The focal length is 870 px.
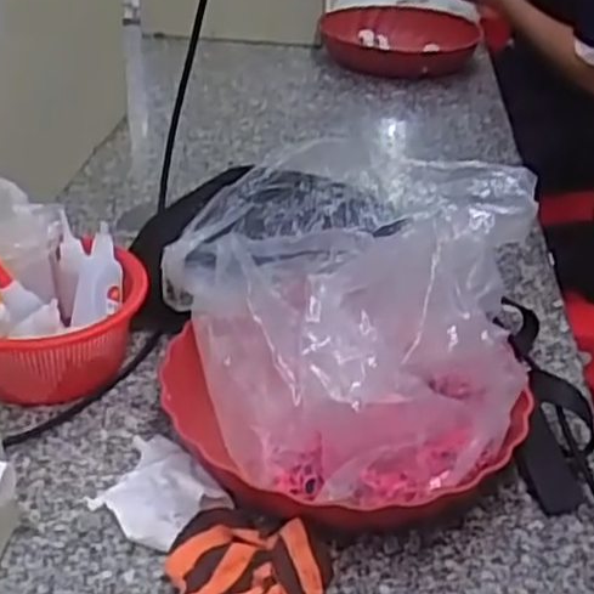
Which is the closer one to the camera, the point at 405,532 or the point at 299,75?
the point at 405,532

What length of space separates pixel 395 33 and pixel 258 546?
1065 millimetres

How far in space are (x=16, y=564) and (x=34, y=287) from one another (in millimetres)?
218

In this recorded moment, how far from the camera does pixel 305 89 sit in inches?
48.37

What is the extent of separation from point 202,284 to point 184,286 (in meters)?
0.01

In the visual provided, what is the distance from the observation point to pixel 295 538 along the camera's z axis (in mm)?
496

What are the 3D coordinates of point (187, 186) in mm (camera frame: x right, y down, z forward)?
(-121, -122, 976)

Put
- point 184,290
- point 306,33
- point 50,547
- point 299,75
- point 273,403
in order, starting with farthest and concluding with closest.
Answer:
point 306,33 > point 299,75 > point 184,290 > point 273,403 > point 50,547

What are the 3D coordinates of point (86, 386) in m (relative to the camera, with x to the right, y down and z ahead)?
(-0.155, 0.066, 0.643)

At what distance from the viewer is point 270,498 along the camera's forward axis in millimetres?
503

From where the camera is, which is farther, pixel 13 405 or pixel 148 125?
pixel 148 125

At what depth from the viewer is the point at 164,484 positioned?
21.31 inches

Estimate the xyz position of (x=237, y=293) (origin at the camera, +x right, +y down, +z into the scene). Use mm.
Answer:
(-42, -2, 624)

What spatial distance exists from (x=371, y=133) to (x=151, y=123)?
27.4cm

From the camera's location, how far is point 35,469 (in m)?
0.57

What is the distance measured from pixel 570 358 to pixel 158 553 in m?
0.38

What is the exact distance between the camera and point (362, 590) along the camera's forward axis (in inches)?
19.61

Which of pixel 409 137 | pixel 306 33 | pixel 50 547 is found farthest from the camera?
pixel 306 33

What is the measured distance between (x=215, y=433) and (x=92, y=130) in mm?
1010

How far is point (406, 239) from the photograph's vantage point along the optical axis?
1.962ft

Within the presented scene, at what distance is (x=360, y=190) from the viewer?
28.48 inches

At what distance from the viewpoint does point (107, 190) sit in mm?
931

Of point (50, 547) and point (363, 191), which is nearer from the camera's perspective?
point (50, 547)
